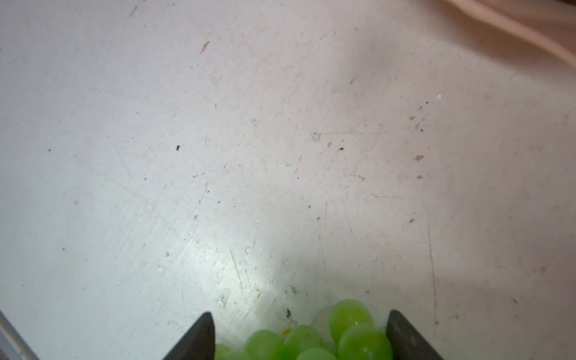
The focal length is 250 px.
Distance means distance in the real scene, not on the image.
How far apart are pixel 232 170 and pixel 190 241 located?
0.047 m

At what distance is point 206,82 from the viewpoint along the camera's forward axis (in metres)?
0.164

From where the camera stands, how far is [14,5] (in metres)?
0.223

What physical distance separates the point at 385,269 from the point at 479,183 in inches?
2.41

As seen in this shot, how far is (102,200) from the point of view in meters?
0.171

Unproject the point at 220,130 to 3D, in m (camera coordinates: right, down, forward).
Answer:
(-0.042, -0.029, 0.157)

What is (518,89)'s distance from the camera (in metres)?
0.118

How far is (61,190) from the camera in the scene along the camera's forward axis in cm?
18.0

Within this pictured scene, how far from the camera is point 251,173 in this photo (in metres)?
0.148

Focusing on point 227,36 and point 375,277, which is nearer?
point 375,277

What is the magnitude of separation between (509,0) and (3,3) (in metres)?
0.372

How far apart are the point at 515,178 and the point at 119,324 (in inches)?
9.11

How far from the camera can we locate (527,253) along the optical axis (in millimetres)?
109

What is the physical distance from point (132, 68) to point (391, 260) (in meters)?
0.205

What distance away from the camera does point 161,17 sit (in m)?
0.182

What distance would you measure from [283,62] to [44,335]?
22.5cm

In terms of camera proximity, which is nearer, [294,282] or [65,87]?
[294,282]

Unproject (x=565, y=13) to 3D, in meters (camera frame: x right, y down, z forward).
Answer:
(0.120, -0.067, 0.103)

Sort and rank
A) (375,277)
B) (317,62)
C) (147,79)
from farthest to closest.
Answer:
(147,79) → (317,62) → (375,277)

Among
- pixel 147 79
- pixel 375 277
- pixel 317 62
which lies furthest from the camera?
pixel 147 79

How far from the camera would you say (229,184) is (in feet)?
0.492

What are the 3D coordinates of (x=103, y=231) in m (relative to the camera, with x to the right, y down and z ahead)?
(-0.120, 0.031, 0.167)
